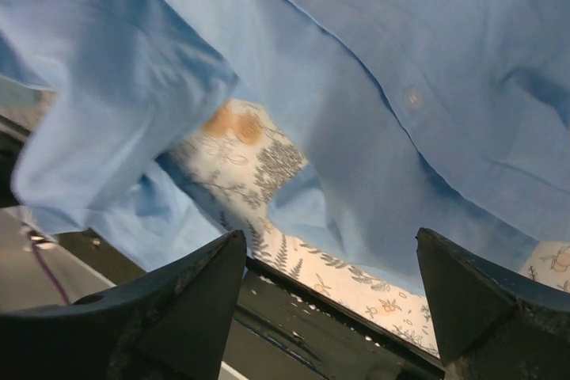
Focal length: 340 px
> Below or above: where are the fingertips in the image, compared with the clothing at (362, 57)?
below
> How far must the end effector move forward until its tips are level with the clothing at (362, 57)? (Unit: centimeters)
7.7
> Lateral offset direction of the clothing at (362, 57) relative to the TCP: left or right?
right
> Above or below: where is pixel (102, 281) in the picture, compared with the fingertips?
below
